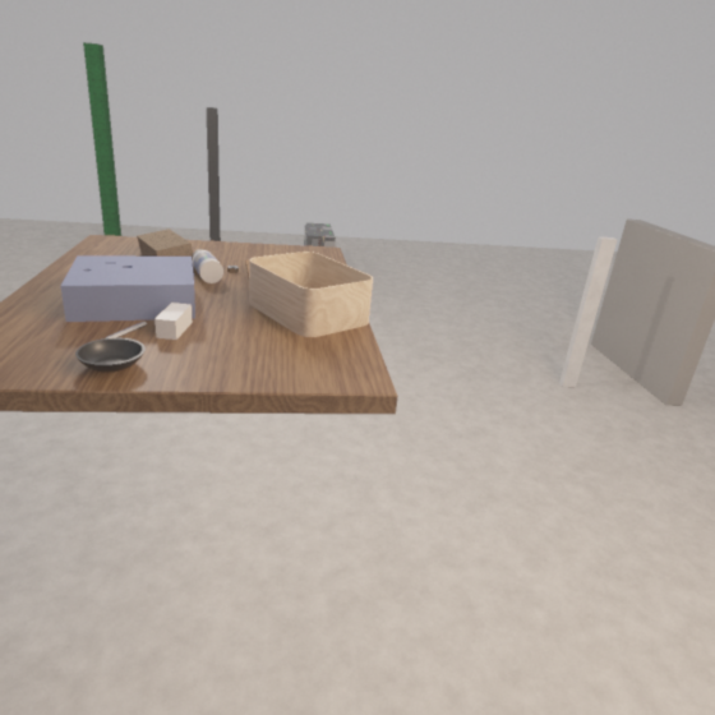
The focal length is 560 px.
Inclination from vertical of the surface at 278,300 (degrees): 0 degrees
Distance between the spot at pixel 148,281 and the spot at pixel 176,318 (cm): 10.1 centimeters
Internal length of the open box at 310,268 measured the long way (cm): 18.3 centimeters
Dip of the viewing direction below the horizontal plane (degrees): 25 degrees
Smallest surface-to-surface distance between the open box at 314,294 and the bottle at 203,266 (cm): 11.1 centimeters
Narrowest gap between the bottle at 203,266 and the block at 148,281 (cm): 2.1 centimeters
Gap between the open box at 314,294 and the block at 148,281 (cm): 9.2 centimeters
